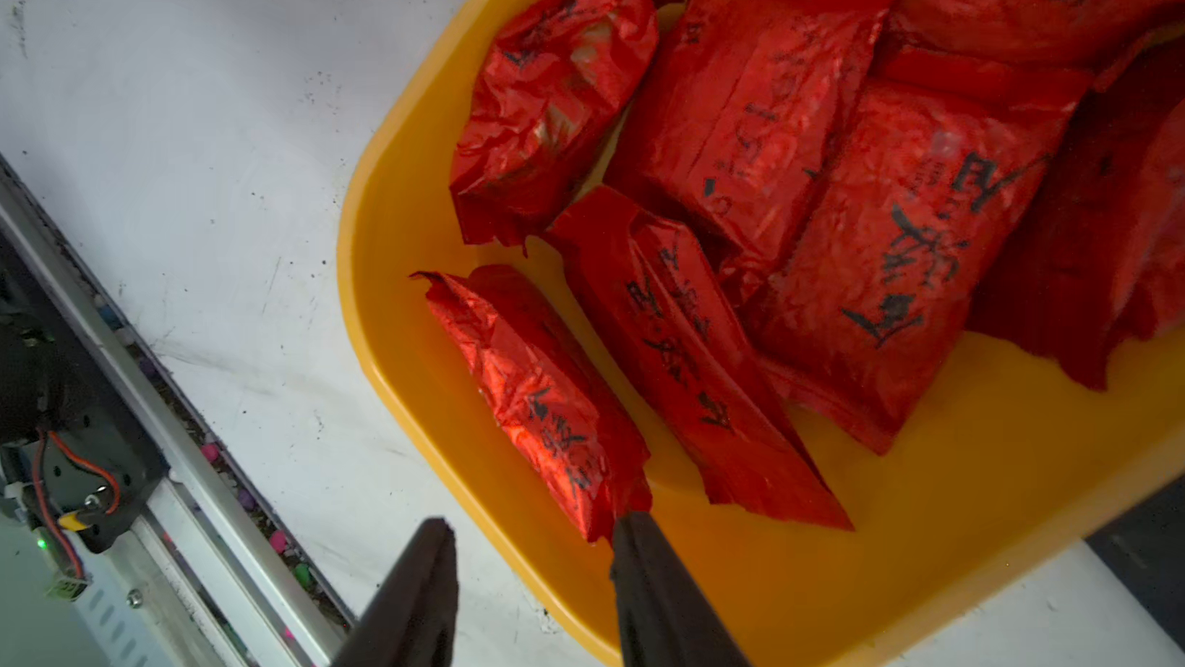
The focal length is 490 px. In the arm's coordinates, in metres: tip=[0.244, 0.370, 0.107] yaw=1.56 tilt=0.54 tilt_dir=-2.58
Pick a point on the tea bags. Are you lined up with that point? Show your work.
Tea bags: at (899, 232)
Spot straight below the gripper: (571, 474)
Gap right in the image ≈ 0.078 m
Gap up in the image ≈ 0.059 m
Image right, in the arm's axes = (cos(yaw), sin(yaw)) = (cos(1.56), sin(1.56)) = (0.011, 1.000)
Image up, in the arm's axes = (-sin(yaw), cos(yaw)) = (-1.000, 0.011)
Move = gap right · image right + gap up · image up = 0.078 · (0.011, 1.000) + 0.059 · (-1.000, 0.011) = (-0.058, 0.079) m
New position = tip + move = (0.244, 0.370) + (-0.058, 0.079) = (0.186, 0.449) m
Length of the move = √((-0.058)² + 0.079²) = 0.098 m
Lined up (within 0.02 m)? 0.098 ≥ 0.02, so no
